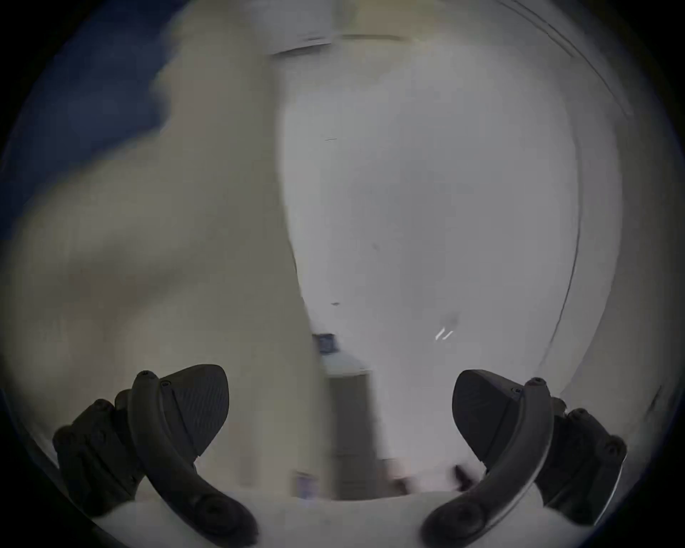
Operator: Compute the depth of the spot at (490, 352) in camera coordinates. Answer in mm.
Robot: Around 1512 mm
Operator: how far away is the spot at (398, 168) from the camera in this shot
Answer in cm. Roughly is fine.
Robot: Around 99 cm
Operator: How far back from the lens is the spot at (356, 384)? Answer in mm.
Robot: Around 1300 mm
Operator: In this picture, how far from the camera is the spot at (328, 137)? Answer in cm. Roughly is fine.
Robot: Around 92 cm
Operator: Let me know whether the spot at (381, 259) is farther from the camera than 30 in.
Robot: Yes
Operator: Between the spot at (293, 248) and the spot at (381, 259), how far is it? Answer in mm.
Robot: Around 520 mm
